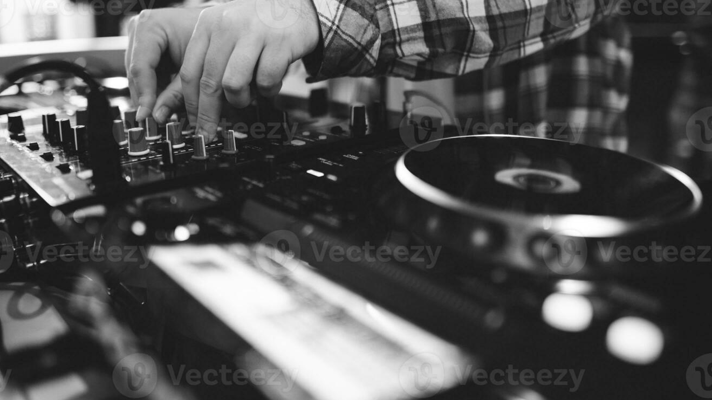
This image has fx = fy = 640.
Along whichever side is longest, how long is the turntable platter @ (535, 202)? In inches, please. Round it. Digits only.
8
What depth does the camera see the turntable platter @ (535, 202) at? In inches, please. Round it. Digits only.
16
